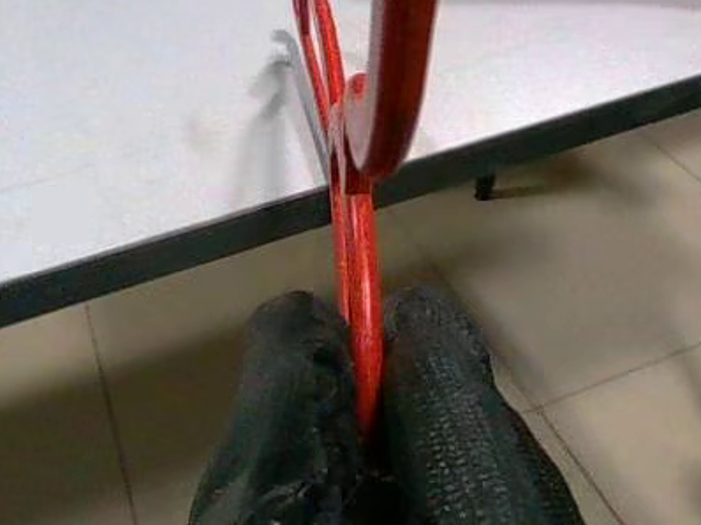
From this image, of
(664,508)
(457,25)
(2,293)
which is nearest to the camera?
(2,293)

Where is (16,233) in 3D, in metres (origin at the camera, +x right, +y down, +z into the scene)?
(-0.093, -0.008, 0.194)

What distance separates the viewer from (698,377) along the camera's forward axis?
1.025m

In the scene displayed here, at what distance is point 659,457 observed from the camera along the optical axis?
94.2 centimetres

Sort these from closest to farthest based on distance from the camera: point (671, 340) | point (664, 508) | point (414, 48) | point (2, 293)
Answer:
point (414, 48), point (2, 293), point (664, 508), point (671, 340)

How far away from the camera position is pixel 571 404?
0.995m

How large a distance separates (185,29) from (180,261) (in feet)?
0.397

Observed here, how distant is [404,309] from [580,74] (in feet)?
0.638

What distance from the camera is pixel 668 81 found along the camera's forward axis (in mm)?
246

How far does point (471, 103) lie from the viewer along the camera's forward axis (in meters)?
0.238

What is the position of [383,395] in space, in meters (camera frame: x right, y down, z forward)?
(0.004, 0.014, 0.077)

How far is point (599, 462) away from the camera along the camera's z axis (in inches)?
36.78

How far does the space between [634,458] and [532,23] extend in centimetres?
80.7

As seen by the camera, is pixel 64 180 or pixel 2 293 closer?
pixel 2 293

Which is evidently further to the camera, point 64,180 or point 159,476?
point 159,476

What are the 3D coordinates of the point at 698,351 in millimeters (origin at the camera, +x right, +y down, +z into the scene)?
(508, 131, 1057)

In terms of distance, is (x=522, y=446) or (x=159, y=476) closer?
(x=522, y=446)

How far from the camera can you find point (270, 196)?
0.203 metres

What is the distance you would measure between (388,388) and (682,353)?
3.600ft

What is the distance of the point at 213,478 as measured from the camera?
0.063 metres

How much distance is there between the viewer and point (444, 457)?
0.062 m

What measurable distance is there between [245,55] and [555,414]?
840 millimetres

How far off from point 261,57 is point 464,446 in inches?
8.69
